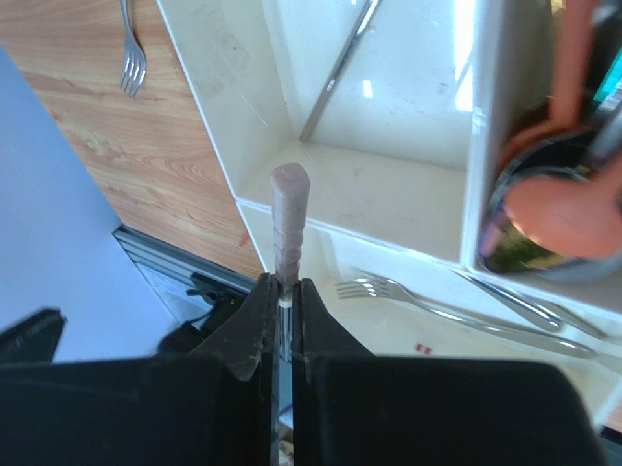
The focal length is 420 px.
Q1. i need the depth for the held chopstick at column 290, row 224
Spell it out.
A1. eleven centimetres

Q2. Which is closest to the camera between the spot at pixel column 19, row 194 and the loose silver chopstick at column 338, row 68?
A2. the loose silver chopstick at column 338, row 68

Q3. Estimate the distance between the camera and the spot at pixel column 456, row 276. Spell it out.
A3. thirty-two centimetres

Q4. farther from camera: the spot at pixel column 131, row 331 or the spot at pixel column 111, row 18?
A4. the spot at pixel column 131, row 331

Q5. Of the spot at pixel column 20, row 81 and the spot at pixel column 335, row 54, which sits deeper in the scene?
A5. the spot at pixel column 20, row 81

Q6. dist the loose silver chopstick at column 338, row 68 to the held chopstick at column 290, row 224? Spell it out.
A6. seventeen centimetres

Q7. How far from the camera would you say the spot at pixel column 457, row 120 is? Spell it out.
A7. twenty-three centimetres

